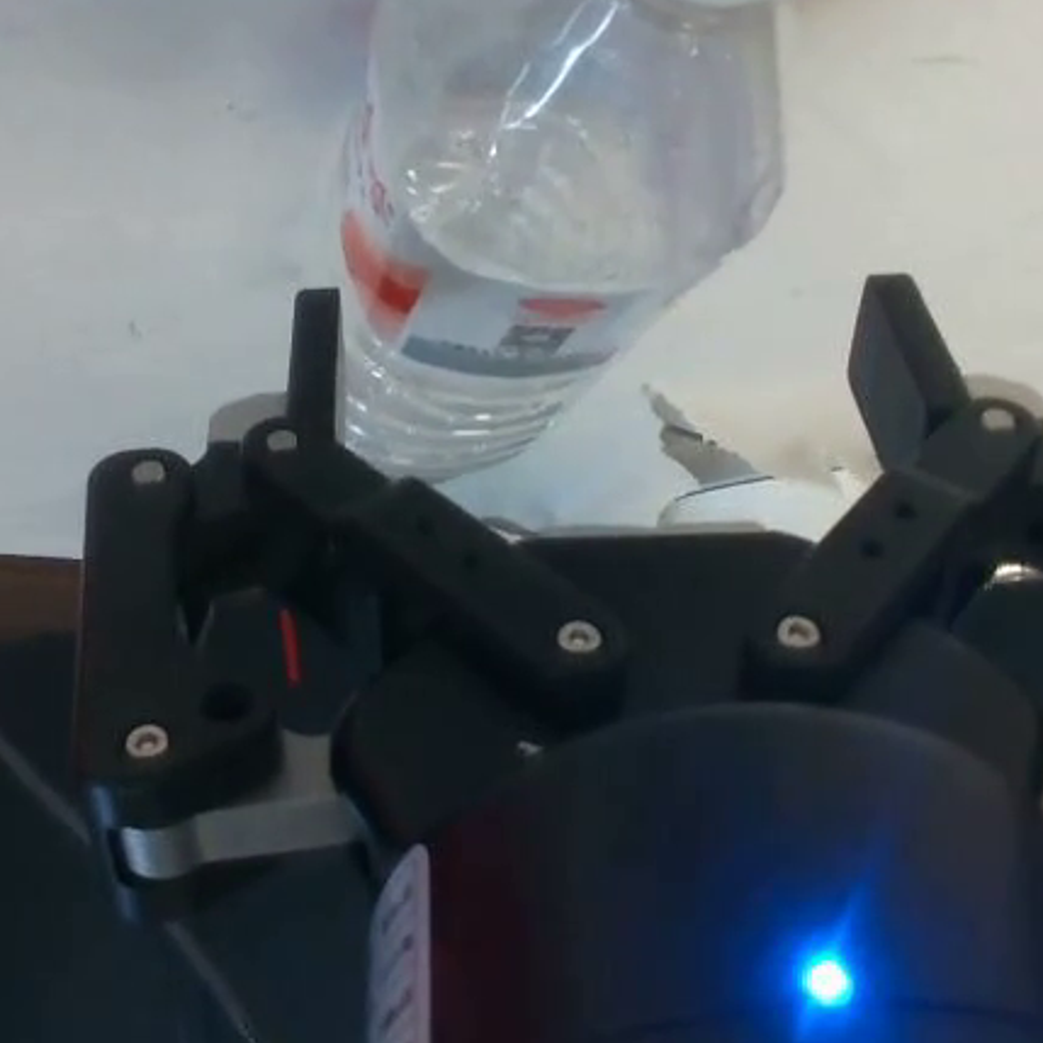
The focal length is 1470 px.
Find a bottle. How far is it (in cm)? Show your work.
Position in the image: (557, 159)
Edge pixels: (361, 106), (764, 221)
Size in pixels = √((764 − 361)² + (221 − 106)²) = 419 px
Actual size ≈ 6.6 cm
Depth = focal length × actual size / size in pixels = 1470 × 6.6 / 419 = 23.2 cm
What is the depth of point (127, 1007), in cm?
140.4
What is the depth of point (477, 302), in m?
0.239
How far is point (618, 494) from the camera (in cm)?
74.5
